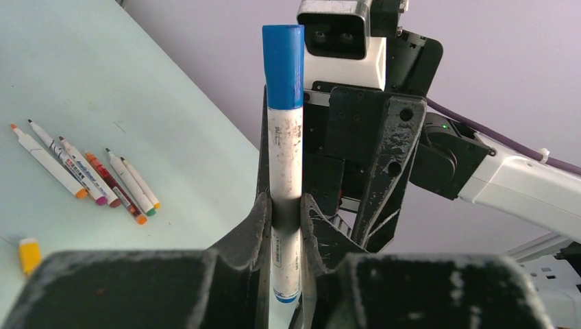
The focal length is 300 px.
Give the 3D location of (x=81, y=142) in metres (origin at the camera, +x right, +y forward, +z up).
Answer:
(-0.276, 0.381, 0.030)

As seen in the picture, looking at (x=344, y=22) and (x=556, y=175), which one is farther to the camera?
(x=556, y=175)

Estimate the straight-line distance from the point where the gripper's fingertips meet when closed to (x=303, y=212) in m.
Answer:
0.034

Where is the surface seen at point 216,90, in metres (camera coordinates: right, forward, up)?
(-0.180, 0.694, 0.175)

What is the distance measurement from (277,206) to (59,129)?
37.8 cm

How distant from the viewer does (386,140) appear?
17.5 centimetres

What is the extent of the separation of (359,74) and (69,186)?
34.0 centimetres

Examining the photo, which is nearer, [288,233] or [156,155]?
[288,233]

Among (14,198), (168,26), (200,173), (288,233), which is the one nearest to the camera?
(288,233)

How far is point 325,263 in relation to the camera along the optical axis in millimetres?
68

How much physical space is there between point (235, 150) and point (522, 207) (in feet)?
1.569

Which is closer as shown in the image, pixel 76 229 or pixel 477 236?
pixel 76 229

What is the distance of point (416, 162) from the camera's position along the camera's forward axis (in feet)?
0.819

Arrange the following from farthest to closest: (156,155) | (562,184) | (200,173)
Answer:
(200,173)
(156,155)
(562,184)

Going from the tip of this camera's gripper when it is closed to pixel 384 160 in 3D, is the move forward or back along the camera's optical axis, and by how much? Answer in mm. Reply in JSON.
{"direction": "forward", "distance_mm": 25}

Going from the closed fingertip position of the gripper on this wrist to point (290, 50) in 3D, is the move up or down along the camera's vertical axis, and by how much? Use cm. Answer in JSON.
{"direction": "up", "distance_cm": 5.9}

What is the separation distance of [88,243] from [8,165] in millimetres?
116

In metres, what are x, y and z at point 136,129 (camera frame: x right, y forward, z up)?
(-0.244, 0.457, 0.055)

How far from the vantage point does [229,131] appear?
636mm

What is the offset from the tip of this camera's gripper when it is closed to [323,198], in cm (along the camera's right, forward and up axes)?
(2.5, 7.3, -0.7)

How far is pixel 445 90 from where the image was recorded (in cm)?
56.3

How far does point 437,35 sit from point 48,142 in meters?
0.621

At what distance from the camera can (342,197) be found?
0.754ft

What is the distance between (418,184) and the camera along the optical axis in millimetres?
257

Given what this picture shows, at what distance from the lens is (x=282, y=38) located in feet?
0.338

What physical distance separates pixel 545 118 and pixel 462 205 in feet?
0.727

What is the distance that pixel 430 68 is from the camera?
0.797 feet
